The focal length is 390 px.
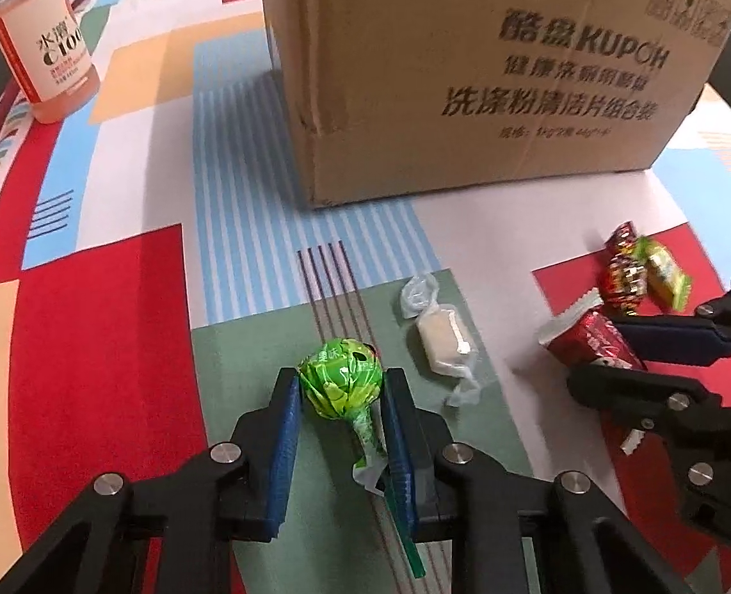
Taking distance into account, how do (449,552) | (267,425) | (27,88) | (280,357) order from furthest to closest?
(27,88), (280,357), (449,552), (267,425)

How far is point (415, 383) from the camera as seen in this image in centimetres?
14.1

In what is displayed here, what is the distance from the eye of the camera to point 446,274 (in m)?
0.163

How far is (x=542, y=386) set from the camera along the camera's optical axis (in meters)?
0.143

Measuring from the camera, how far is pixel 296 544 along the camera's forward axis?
0.112 m

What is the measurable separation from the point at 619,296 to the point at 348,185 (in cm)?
13.0

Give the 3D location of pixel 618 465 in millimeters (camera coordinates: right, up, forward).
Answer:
(106, -71, 128)

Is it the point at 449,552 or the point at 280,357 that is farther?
the point at 280,357

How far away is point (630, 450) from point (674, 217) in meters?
0.166

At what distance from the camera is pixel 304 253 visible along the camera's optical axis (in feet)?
0.534

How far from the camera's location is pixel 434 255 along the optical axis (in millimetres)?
167

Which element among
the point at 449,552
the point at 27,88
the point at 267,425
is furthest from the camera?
the point at 27,88

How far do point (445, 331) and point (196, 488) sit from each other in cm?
10.0

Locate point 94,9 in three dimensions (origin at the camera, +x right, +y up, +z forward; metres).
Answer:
(-0.328, 0.352, 0.298)

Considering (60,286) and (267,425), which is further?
(60,286)

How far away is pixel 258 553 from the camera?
0.109 metres

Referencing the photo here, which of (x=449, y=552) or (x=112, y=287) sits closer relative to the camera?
(x=449, y=552)

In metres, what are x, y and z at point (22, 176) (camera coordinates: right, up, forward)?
(-0.223, 0.077, 0.175)

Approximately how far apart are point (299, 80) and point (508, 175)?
0.374 feet

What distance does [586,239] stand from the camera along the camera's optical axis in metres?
0.178

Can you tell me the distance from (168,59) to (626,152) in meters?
0.325

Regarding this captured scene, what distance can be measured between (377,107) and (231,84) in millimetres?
149

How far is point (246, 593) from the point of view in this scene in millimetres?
101
